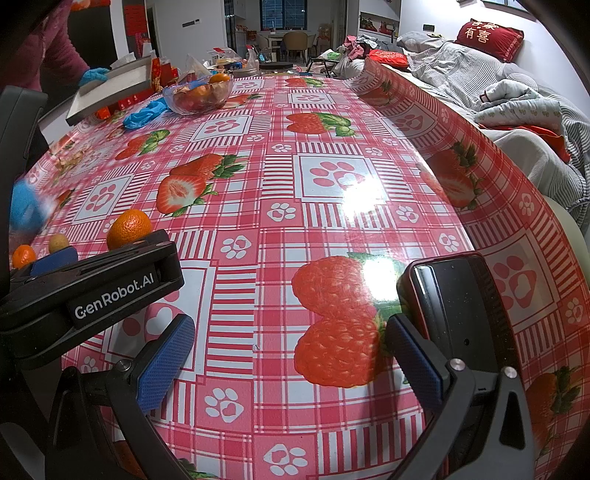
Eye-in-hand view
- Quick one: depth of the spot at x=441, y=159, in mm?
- 96 mm
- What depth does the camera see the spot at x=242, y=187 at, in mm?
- 85 mm
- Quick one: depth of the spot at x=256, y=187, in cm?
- 8.4 cm
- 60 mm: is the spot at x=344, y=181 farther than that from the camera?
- yes
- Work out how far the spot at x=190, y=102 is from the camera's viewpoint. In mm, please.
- 133 mm
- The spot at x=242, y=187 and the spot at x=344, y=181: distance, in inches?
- 1.6 in
